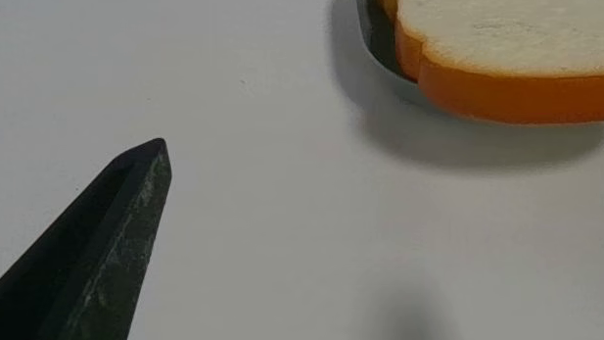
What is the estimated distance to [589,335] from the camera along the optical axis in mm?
191

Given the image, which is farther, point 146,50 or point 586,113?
point 146,50

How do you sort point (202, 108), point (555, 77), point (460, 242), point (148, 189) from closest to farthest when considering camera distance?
point (148, 189) < point (555, 77) < point (460, 242) < point (202, 108)

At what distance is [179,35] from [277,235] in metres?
0.14

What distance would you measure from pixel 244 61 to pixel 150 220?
0.20 meters

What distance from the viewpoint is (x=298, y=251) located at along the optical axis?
223 mm

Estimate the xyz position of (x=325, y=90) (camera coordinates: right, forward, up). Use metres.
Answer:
(0.011, 0.281, 0.035)

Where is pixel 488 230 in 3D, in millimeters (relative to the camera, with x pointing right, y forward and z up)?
(67, 221, -22)

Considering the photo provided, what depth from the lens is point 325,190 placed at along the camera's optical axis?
0.24m

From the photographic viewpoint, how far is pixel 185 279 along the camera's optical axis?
0.721 ft

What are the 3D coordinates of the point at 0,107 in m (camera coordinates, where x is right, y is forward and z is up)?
(-0.136, 0.293, 0.028)

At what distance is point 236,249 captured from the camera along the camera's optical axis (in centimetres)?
22.7

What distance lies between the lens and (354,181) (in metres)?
0.24

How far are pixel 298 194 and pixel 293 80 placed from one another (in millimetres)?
67

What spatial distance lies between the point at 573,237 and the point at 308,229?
9.3 centimetres

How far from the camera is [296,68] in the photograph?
294 mm

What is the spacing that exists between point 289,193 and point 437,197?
56mm

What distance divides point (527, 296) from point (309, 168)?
3.73 inches

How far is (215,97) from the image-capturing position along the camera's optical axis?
0.28 m

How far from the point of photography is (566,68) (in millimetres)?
198

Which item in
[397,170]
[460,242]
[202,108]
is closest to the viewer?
[460,242]

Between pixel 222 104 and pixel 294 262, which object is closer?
pixel 294 262
